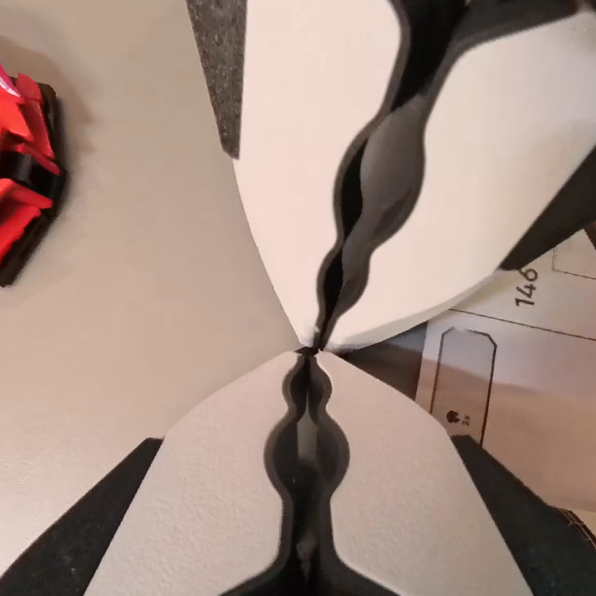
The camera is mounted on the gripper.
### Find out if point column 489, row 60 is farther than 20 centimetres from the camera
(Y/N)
N

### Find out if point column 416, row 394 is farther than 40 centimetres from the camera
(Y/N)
N

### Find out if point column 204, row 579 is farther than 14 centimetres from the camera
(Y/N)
N

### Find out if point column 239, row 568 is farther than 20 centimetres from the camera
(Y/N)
N

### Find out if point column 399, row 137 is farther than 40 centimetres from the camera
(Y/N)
N

